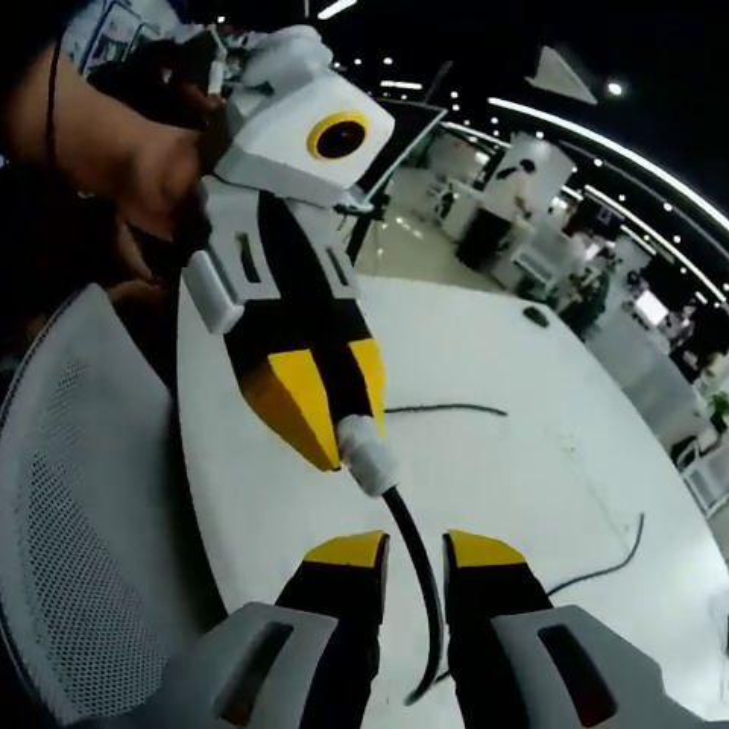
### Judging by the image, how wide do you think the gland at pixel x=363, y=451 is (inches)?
0.7 in

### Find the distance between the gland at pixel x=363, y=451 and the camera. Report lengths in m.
0.116 m

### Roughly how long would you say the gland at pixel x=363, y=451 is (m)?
0.032 m

